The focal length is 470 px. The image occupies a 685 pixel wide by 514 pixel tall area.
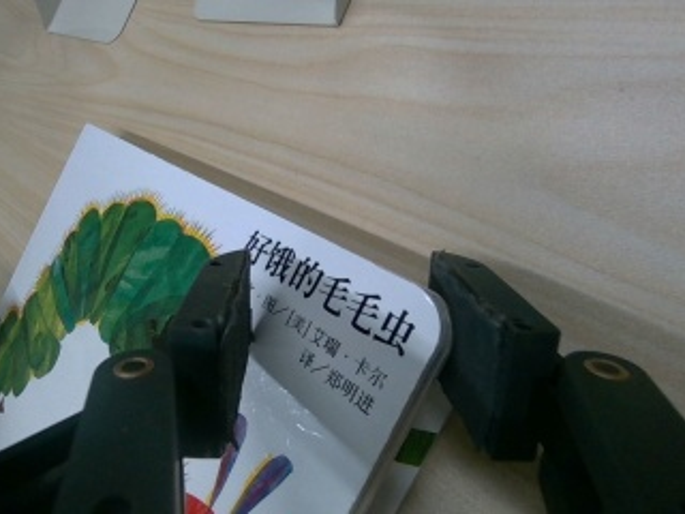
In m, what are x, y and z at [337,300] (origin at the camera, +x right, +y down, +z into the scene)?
(-0.001, 0.008, 0.090)

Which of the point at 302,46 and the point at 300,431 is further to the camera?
the point at 302,46

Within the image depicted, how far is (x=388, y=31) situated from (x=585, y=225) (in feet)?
0.271

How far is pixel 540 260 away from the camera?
0.355ft

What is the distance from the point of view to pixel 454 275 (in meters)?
0.086

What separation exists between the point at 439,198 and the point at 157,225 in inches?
3.24

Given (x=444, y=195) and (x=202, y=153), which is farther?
(x=202, y=153)

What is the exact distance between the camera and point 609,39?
0.370ft

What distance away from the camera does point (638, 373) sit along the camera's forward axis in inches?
2.72

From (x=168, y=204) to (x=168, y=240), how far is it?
1.3 centimetres

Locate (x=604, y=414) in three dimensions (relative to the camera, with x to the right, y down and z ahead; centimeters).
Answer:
(3.2, 1.9, 6.0)

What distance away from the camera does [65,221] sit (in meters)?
0.177

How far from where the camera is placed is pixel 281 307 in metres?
0.095

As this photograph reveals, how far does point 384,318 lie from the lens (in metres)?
0.086

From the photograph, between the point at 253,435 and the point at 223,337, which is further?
the point at 253,435

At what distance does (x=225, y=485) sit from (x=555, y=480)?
5.9 cm

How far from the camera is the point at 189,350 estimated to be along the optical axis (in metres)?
0.066
